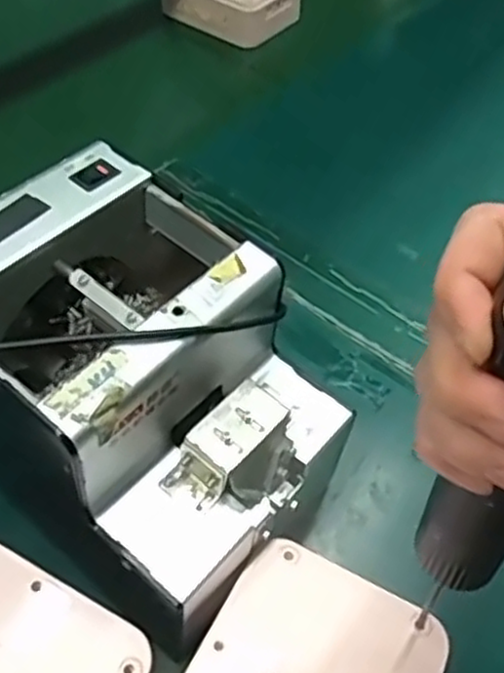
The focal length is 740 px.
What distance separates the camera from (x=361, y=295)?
51.5cm

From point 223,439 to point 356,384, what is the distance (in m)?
0.17

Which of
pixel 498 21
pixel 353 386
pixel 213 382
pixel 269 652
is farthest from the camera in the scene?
pixel 498 21

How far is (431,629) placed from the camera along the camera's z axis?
1.109 ft

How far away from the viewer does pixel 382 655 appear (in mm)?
330

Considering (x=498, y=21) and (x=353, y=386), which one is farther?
(x=498, y=21)

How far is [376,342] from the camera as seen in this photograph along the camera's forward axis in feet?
1.60

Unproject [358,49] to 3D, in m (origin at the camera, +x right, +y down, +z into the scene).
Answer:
(0.159, -0.428, 1.065)

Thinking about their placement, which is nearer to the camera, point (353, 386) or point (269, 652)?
point (269, 652)

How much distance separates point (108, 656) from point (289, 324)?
242mm

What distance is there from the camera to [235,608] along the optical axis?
0.34 m

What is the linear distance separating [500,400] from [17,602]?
0.23m

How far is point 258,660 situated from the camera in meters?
0.32

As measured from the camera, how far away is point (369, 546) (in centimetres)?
40.5

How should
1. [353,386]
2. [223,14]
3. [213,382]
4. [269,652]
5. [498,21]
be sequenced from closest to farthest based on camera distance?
[269,652], [213,382], [353,386], [223,14], [498,21]

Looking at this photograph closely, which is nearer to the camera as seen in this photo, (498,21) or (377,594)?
(377,594)

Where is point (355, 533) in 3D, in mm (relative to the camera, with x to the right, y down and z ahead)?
(57, 107, 409)

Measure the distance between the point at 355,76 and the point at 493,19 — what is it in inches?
8.29

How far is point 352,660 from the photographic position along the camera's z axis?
32.7 cm

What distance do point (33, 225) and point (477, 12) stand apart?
85.8cm

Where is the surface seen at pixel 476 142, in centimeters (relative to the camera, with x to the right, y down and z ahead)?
(30.6, -26.4, 97.6)

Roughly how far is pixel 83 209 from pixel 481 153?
0.77 metres

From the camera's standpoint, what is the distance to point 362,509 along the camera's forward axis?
0.42 meters
